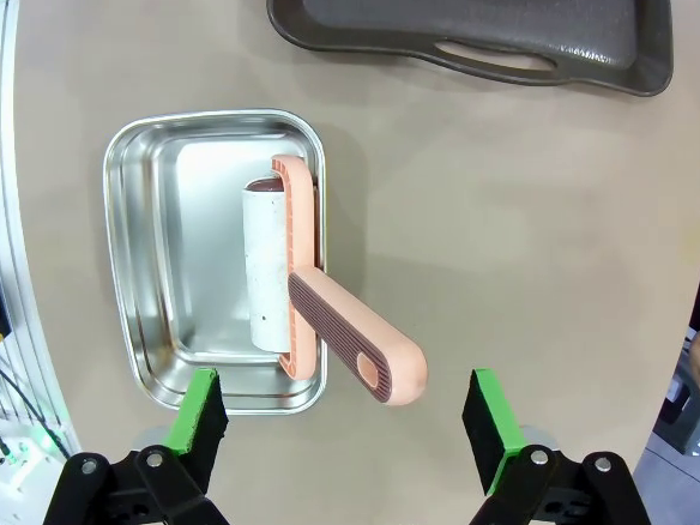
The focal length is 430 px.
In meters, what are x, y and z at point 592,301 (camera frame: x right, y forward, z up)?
(0.196, 0.313, -0.031)

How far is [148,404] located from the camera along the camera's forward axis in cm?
32.2

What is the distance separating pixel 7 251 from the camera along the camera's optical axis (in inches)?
16.74

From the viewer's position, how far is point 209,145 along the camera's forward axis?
267mm

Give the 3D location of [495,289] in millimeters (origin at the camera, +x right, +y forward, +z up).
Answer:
(106, 306, -19)

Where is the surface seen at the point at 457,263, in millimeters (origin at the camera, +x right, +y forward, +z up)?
(75, 299, 0)

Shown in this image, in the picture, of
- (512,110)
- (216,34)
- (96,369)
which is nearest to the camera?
(216,34)

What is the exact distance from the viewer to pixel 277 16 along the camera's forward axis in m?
0.224

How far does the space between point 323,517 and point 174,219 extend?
301 millimetres

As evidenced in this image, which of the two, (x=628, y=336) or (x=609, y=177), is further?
(x=628, y=336)

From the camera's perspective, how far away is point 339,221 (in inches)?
11.32

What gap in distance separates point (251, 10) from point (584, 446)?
0.467 metres

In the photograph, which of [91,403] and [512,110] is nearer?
[512,110]

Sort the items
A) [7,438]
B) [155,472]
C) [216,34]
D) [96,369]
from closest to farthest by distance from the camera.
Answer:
1. [155,472]
2. [216,34]
3. [96,369]
4. [7,438]

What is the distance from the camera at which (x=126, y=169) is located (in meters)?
0.237

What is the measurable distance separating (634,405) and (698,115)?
27.9cm

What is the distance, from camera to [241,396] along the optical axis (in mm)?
273

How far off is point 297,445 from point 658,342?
34.1 cm

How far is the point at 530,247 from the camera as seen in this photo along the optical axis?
29.8 centimetres

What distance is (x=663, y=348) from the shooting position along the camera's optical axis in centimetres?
33.2

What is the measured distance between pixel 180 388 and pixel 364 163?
196 mm

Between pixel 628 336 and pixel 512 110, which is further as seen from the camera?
pixel 628 336

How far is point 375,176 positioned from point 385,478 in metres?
0.259
